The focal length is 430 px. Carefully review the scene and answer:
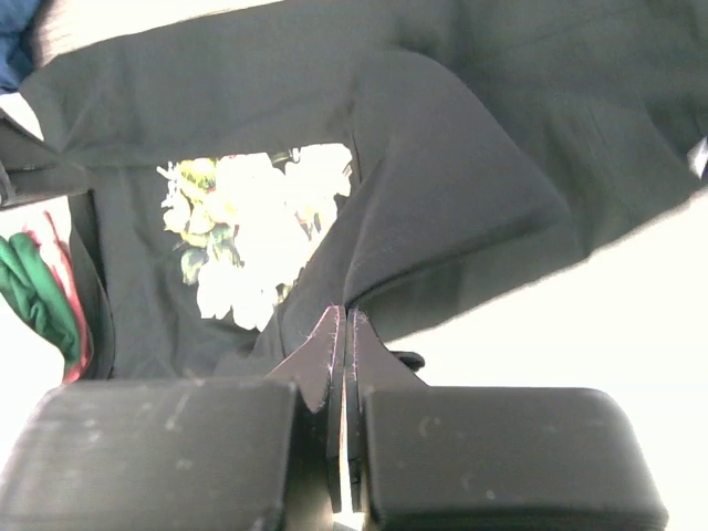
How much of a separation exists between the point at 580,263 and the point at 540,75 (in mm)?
112

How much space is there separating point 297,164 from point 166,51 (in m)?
0.175

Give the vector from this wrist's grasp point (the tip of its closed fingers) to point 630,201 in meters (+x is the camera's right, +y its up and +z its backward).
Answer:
(0.149, 0.052, -0.080)

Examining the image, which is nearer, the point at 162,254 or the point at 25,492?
the point at 25,492

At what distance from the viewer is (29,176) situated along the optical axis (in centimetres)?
33.1

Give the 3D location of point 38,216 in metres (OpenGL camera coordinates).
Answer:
(-0.393, 0.060, -0.531)

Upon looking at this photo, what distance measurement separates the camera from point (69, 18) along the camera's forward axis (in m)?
0.452

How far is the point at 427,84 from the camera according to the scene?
10.52 inches

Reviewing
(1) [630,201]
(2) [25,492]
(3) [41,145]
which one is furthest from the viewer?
(3) [41,145]

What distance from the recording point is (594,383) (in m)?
0.266

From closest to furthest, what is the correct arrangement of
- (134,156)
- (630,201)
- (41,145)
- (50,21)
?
(630,201)
(41,145)
(134,156)
(50,21)

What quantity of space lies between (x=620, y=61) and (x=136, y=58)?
40.4cm

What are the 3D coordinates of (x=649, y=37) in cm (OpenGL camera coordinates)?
(14.9, 11.6, -21.8)

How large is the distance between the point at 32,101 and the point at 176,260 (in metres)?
0.283

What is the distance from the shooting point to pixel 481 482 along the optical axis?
0.030 metres

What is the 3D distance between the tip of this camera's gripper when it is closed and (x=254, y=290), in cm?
24.5

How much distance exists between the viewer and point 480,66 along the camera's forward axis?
0.857 feet

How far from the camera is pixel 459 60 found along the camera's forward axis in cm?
26.6

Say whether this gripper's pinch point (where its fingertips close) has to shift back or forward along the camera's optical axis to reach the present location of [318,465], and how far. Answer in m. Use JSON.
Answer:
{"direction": "back", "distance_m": 0.094}

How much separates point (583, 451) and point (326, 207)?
0.309m

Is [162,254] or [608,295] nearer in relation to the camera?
[608,295]

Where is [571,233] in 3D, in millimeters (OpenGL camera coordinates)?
(122, 18, -243)

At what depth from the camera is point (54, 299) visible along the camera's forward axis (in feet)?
1.658

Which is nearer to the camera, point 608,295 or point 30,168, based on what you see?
point 608,295

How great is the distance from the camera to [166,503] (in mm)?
29

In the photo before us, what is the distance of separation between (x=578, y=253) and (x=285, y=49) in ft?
0.831

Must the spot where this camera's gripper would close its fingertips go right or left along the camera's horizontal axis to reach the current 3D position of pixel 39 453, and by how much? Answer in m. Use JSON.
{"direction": "left", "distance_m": 0.020}
